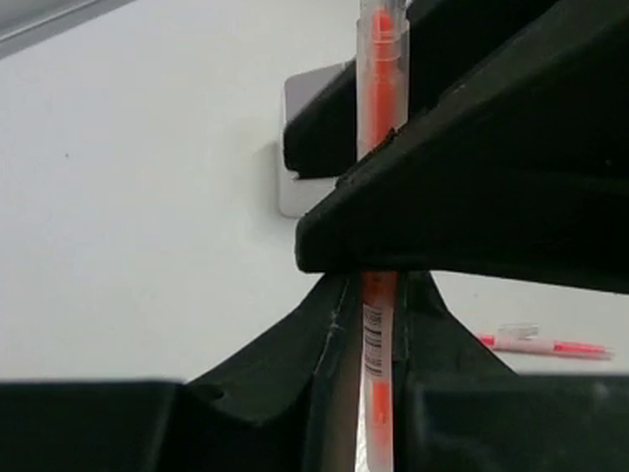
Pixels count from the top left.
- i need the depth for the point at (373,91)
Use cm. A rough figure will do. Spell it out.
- Twelve centimetres
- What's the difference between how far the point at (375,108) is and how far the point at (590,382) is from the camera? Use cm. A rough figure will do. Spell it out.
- Eight centimetres
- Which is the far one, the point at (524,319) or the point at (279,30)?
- The point at (279,30)
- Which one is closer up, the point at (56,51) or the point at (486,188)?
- The point at (486,188)
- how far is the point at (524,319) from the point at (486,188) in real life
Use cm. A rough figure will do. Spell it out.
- Forty-two centimetres
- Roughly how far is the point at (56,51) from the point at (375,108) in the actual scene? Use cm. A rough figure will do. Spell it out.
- Fifty-seven centimetres
